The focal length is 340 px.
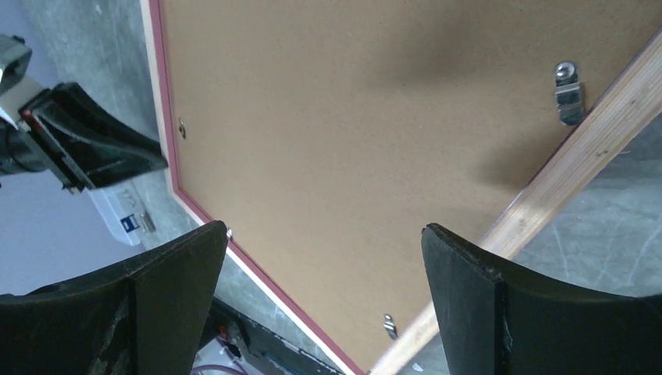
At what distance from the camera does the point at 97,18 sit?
1.308 ft

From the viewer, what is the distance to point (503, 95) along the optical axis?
0.147 meters

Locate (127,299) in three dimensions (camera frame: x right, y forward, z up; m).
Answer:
(-0.050, 0.079, -0.027)

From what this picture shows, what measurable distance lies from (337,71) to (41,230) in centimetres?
72.0

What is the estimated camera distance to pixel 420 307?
0.233 metres

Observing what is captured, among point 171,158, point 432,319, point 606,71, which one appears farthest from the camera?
point 171,158

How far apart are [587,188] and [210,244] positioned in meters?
0.161

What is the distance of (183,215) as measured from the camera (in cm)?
49.4

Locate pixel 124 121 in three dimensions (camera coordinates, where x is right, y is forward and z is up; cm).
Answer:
(-31.0, 49.0, 9.4)

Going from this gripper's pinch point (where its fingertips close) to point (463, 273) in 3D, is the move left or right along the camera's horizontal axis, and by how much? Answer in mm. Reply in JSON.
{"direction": "right", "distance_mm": 43}

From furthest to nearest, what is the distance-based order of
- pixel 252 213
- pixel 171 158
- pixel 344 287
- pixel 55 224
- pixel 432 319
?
pixel 55 224 → pixel 171 158 → pixel 252 213 → pixel 344 287 → pixel 432 319

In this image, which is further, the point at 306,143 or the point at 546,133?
the point at 306,143

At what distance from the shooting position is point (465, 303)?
98 mm

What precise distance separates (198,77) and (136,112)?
207 millimetres

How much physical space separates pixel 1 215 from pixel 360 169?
71.1cm

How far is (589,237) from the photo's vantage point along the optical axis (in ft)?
0.508

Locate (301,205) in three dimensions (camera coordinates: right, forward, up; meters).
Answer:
(-0.029, 0.275, -0.015)

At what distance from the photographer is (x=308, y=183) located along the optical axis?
25.8cm

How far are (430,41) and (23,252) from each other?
0.794 m

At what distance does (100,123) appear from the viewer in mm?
371

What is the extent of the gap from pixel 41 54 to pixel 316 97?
0.667 meters

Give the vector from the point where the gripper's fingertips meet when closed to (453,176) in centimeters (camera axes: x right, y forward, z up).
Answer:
(6.7, 2.9, 2.4)

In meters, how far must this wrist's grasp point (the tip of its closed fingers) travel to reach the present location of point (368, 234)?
0.094

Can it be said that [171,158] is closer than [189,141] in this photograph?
No

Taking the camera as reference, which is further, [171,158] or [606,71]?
[171,158]

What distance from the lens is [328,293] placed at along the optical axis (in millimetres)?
305

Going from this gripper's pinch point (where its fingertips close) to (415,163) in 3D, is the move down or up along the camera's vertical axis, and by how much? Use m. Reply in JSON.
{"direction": "up", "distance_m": 0.031}
